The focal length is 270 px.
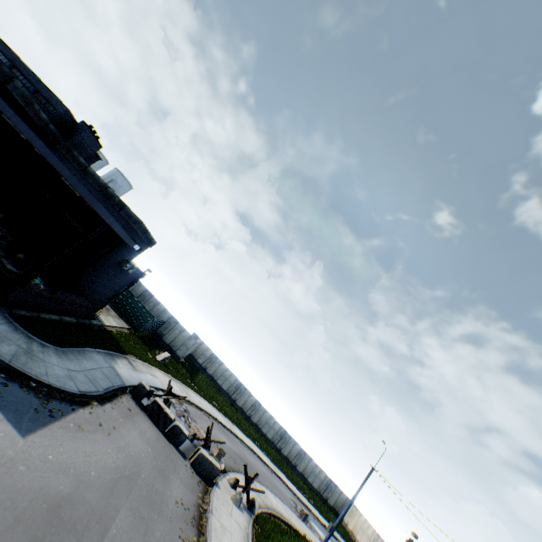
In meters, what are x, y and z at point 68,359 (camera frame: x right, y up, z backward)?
(-9.67, -4.22, -12.91)

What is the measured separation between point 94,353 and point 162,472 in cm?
773

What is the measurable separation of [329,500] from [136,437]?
153 feet

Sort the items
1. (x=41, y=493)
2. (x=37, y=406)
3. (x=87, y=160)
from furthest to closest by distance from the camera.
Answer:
(x=87, y=160), (x=37, y=406), (x=41, y=493)

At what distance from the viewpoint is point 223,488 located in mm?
16094

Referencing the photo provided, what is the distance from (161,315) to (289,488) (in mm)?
26098

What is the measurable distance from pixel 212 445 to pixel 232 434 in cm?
930

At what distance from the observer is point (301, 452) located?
45781 mm

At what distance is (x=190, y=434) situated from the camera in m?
18.3

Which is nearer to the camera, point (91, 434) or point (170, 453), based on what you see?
point (91, 434)

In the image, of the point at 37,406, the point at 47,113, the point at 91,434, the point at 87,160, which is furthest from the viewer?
the point at 87,160

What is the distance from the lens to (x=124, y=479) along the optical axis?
999cm

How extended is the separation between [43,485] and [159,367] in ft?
62.5

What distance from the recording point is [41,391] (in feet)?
32.7

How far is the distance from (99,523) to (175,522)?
393cm

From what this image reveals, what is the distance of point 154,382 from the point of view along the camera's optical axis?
2088 cm

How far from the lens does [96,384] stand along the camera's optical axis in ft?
43.6

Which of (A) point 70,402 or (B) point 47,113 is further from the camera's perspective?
(B) point 47,113

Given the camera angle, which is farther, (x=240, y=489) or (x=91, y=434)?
(x=240, y=489)

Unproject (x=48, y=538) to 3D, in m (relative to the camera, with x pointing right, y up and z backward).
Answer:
(-5.21, -6.26, -6.35)

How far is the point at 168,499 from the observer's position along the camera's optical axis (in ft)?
36.9

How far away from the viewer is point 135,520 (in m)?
8.91

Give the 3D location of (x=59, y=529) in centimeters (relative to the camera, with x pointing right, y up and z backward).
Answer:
(-523, -640, -670)
